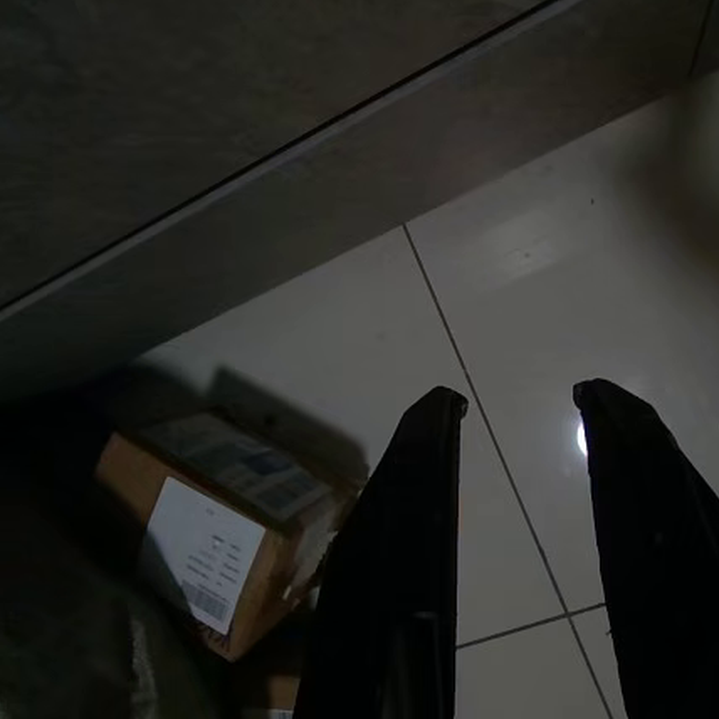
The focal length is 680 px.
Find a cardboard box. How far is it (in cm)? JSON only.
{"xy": [227, 521], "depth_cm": 57.3}
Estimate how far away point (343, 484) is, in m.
0.711
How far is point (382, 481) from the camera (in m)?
0.082
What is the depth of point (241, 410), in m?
0.781
